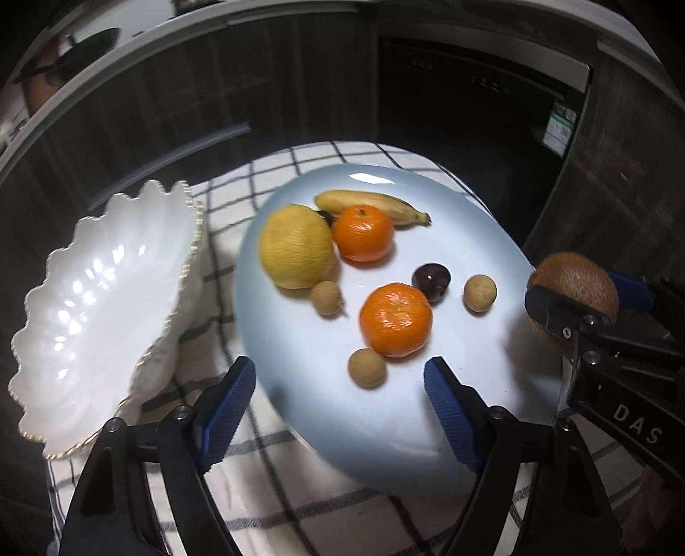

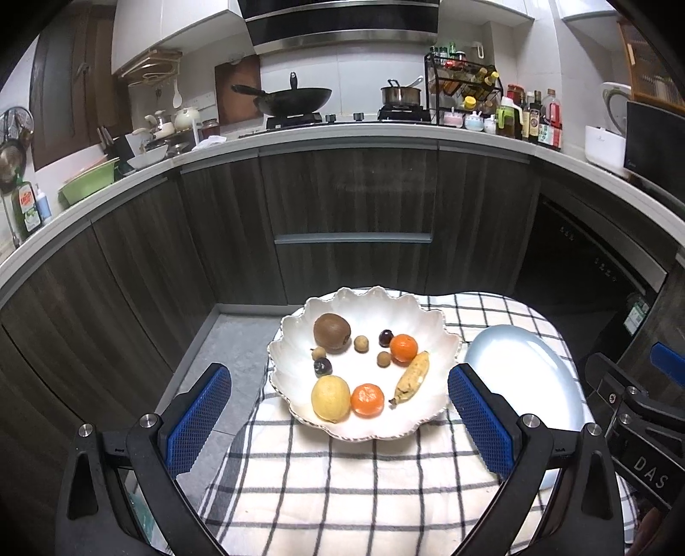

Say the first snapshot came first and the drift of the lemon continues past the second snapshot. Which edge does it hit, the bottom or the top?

the bottom

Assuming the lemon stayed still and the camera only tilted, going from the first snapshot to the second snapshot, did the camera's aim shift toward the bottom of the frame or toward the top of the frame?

toward the top of the frame

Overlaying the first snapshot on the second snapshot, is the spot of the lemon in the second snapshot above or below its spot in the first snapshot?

below

